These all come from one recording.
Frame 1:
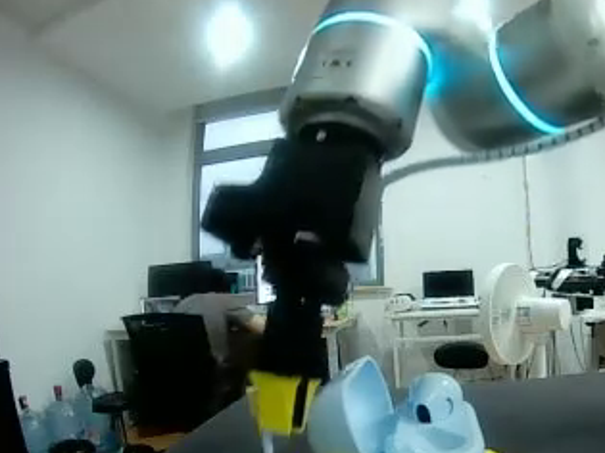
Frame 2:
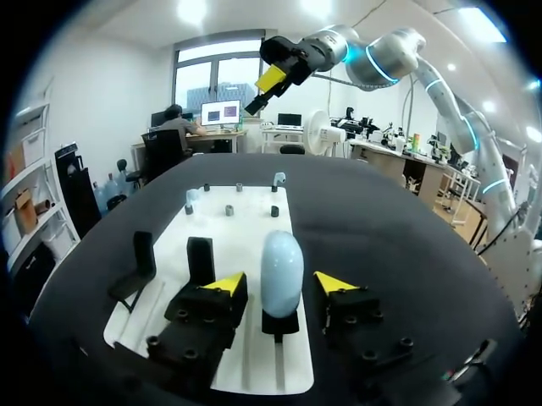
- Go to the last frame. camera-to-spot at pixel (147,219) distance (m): 0.21
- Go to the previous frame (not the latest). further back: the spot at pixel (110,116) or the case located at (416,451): spot at pixel (110,116)
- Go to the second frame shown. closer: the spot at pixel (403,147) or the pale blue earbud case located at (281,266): pale blue earbud case located at (281,266)
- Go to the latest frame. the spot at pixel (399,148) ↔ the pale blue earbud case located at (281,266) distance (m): 1.73
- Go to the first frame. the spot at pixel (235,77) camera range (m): 2.95
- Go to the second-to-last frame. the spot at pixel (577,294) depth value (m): 1.41
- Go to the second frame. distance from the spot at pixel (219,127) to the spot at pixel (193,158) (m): 1.77
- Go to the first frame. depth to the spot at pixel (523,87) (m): 0.23
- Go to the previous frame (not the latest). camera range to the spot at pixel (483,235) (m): 2.60
